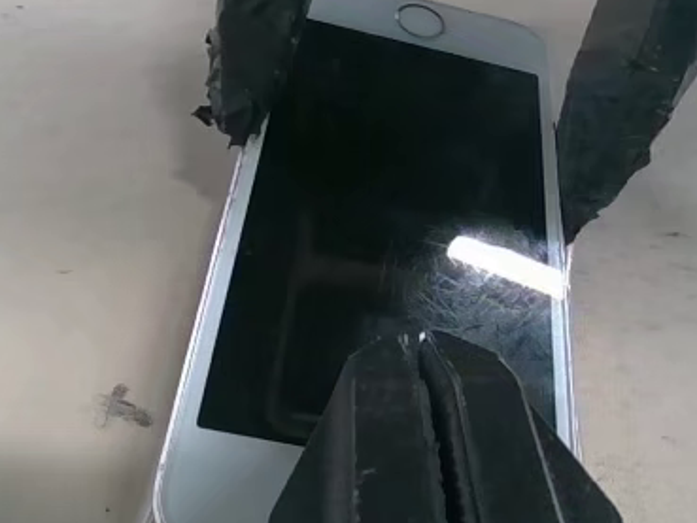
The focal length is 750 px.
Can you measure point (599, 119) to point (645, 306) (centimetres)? Approximately 3.2 centimetres.
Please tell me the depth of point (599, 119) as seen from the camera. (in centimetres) I'd estimate 12.2 centimetres.
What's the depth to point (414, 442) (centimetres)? Estimated at 6.6 centimetres.
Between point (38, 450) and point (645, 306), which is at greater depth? Point (645, 306) is farther.
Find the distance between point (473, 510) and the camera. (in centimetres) Roughly 6.0 centimetres.
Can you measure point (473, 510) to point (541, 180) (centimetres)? The distance is about 7.9 centimetres.
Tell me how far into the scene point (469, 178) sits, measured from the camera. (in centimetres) 12.4 centimetres.
